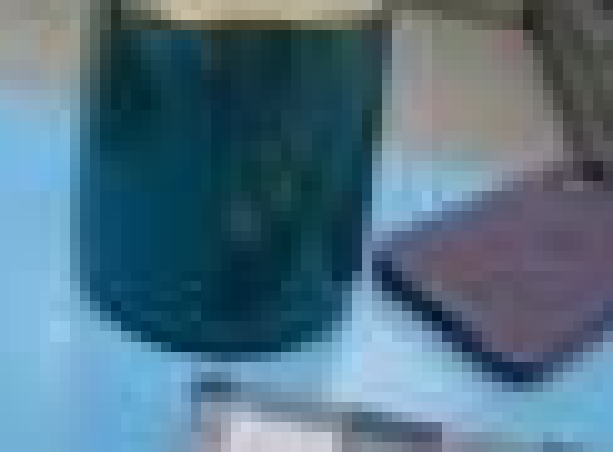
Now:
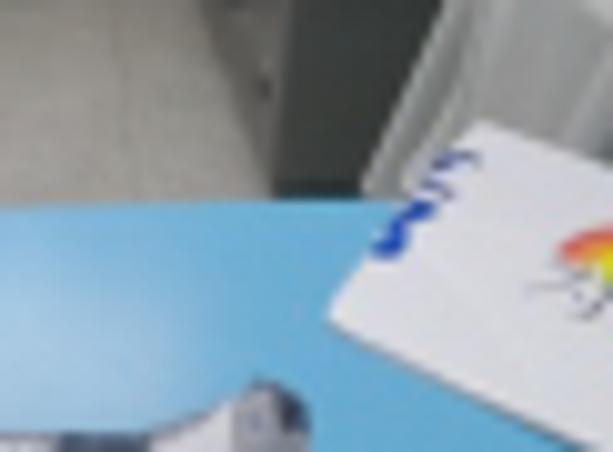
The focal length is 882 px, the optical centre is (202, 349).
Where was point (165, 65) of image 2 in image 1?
[500, 98]
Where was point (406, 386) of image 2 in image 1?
out of view
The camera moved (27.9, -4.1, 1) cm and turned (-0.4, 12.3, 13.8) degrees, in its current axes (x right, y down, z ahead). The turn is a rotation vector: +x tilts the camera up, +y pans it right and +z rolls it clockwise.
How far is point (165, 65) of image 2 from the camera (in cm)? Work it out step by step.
Match in image 1: (500, 98)
Lens distortion: too large to triangulate
Estimated depth ≈ 272.7 cm
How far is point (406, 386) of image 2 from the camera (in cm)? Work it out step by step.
Match in image 1: out of view, so can't triangulate
Estimated depth ≈ 34.3 cm
